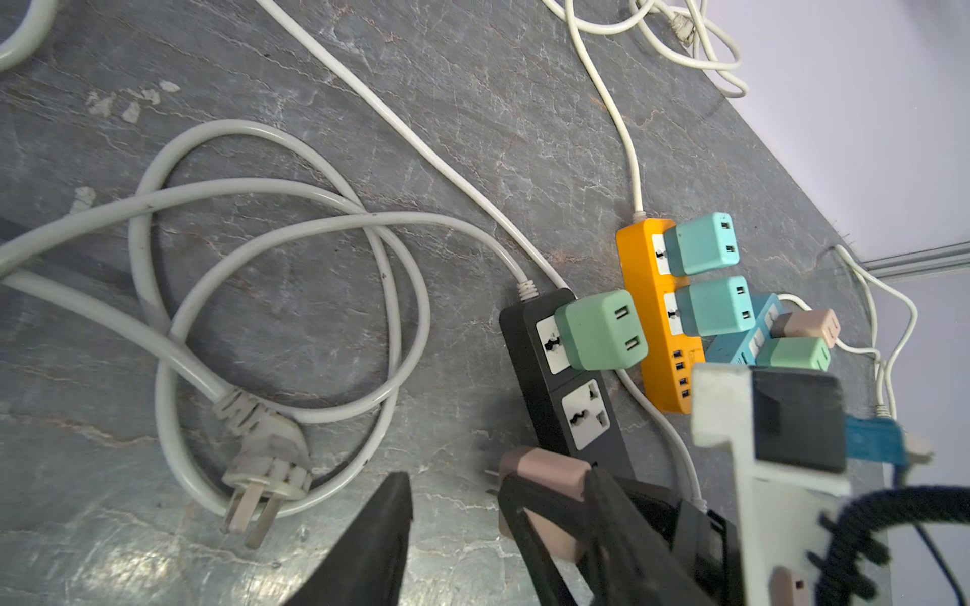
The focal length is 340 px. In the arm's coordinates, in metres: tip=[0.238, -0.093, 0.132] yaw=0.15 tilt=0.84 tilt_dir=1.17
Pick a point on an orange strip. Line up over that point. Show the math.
Orange strip: at (635, 268)
Going straight down, the gripper lands at: (384, 437)
Error right in the picture ≈ 0.210 m
Error up in the picture ≈ 0.119 m
Picture right, in the arm's axes = (cos(yaw), sin(yaw)) = (cos(0.15), sin(0.15)) = (0.989, 0.149)
Picture up, in the arm's axes = (-sin(yaw), cos(yaw)) = (-0.149, 0.989)
Move = error right × picture right + error up × picture up = 0.210 × (0.989, 0.149) + 0.119 × (-0.149, 0.989) = (0.190, 0.149) m
Goal = tip + move = (0.238, -0.093) + (0.190, 0.149) = (0.428, 0.056) m
Distance to move = √(0.190² + 0.149²) = 0.241 m
Lined up before the move (within 0.02 m)? 0.241 ≥ 0.02, so no
